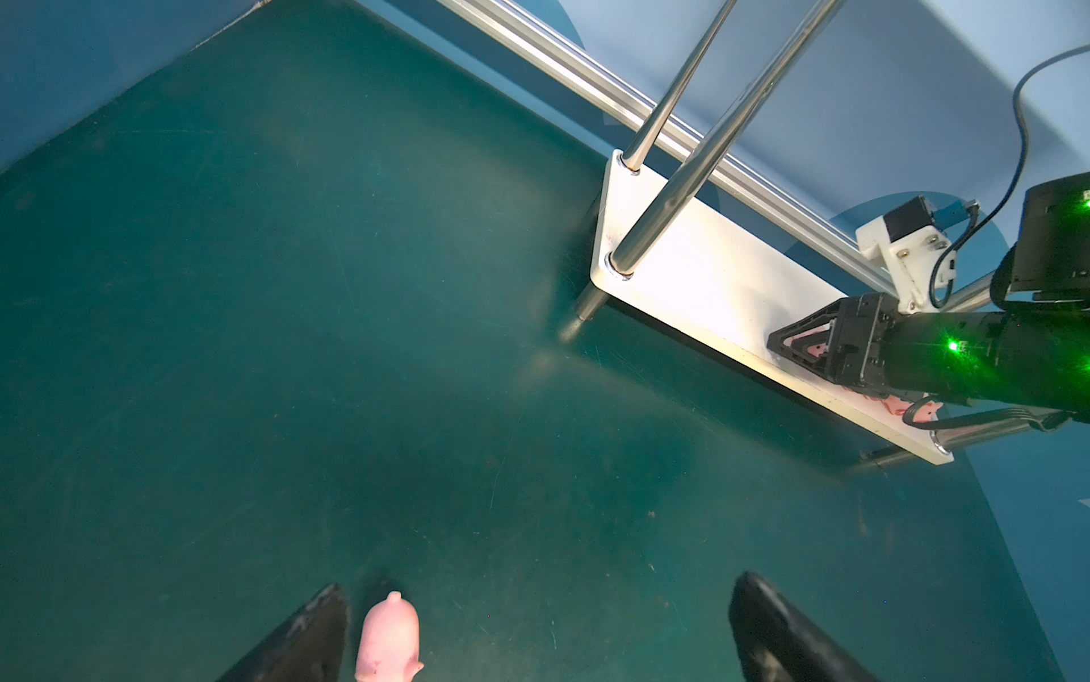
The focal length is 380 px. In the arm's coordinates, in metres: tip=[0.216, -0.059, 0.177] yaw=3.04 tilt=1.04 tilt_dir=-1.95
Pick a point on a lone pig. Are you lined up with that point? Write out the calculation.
Lone pig: pixel (389, 640)
Where the gripper would land if lowered straight down: (415, 600)
Error right in the image ≈ -0.015 m
Error up in the image ≈ -0.017 m
Image right, in the arm's axes = (cos(yaw), sin(yaw)) = (cos(3.04), sin(3.04)) = (-0.995, 0.101)
Image up, in the arm's axes = (-sin(yaw), cos(yaw)) = (-0.101, -0.995)
Move = error right * image right + error up * image up = -0.015 * (-0.995, 0.101) + (-0.017) * (-0.101, -0.995) = (0.017, 0.015) m
New position = tip + move = (0.216, -0.059) + (0.017, 0.015) = (0.233, -0.044) m
Distance to move = sqrt(0.017^2 + 0.015^2) = 0.023 m
Lined up (within 0.02 m)? 0.023 >= 0.02, so no
